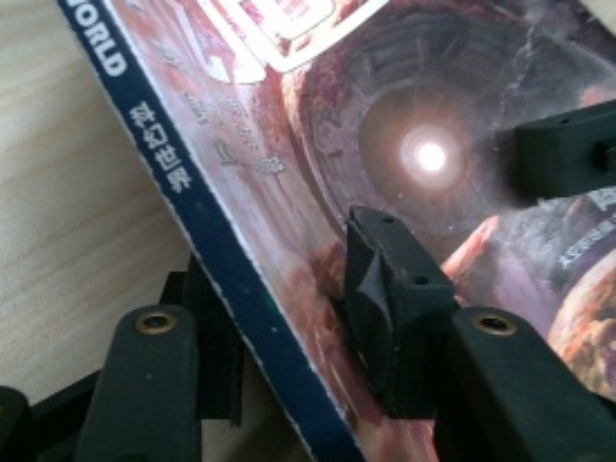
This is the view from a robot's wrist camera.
Input: hey which is further back, point x=440, y=241 or point x=227, y=241
Format: JSON
Output: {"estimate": "point x=440, y=241"}
Input: How far into the scene is point x=45, y=25, counting from the camera? Measure in millimeters. A rough figure will do. Format: JSON
Output: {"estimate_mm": 137}
Input: Give me the range from the camera to point x=534, y=438. Measure in millimeters. A rough figure will do. Format: JSON
Output: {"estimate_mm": 54}
Input: In this picture, how far from the camera is point x=312, y=198? Measure in millimeters. A rough figure will do. Format: JSON
Output: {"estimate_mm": 121}
Input: Tell me the distance from the viewpoint to point x=482, y=375. Measure in millimeters. A rough figure will do. Format: JSON
Output: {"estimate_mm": 64}
